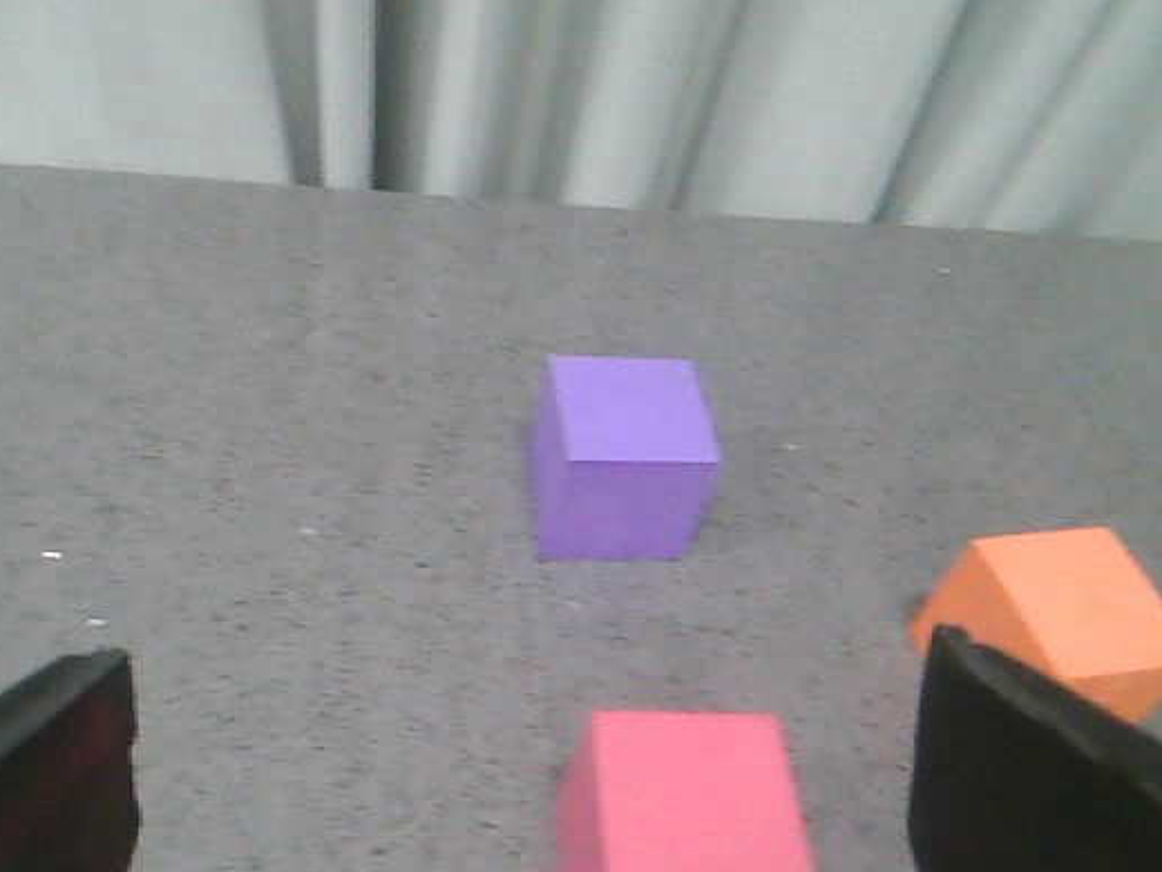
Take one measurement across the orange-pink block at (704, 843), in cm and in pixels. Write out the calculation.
Physical size ~ 7.7 cm
Opposite edges: (562, 848), (807, 841)
Apparent size = sqrt((807 - 562)**2 + (848 - 841)**2) = 245 px
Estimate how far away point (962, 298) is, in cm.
62.2
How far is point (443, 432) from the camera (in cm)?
49.3
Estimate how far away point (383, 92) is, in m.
0.61
